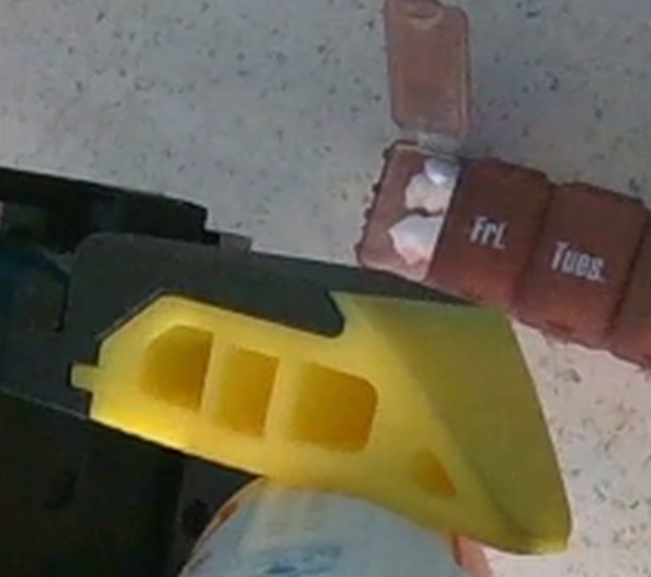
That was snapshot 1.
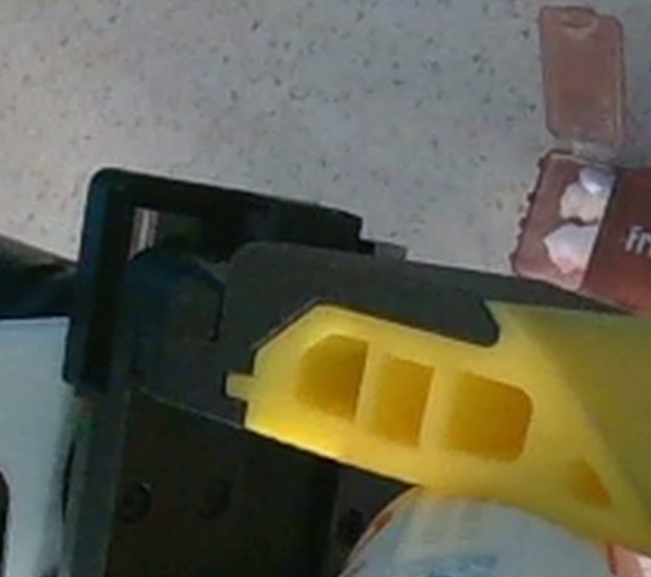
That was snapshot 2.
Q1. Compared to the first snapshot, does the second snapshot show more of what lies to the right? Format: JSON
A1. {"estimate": "no"}

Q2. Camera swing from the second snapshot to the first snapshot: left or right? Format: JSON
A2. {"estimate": "right"}

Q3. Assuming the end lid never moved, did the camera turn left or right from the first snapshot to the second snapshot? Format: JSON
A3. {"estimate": "left"}

